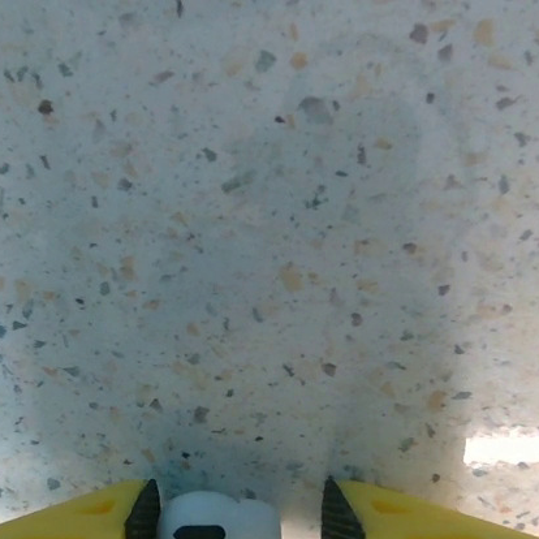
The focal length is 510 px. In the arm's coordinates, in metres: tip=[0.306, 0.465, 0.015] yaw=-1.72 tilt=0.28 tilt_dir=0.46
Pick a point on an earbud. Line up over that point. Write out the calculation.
Earbud: at (215, 537)
Going straight down, the gripper lands at: (241, 507)
Gap right in the picture ≈ -0.003 m
Gap up in the picture ≈ 0.001 m
Picture right, in the arm's axes = (cos(yaw), sin(yaw)) = (cos(-1.72), sin(-1.72)) = (-0.149, -0.989)
Picture up, in the arm's axes = (-sin(yaw), cos(yaw)) = (0.989, -0.149)
Move = gap right · picture right + gap up · picture up = -0.003 · (-0.149, -0.989) + 0.001 · (0.989, -0.149) = (0.001, 0.003) m
Goal = tip + move = (0.306, 0.465) + (0.001, 0.003) = (0.307, 0.468) m
Distance to move = √(0.001² + 0.003²) = 0.003 m
Already lined up (within 0.02 m)? 0.003 < 0.02, so yes
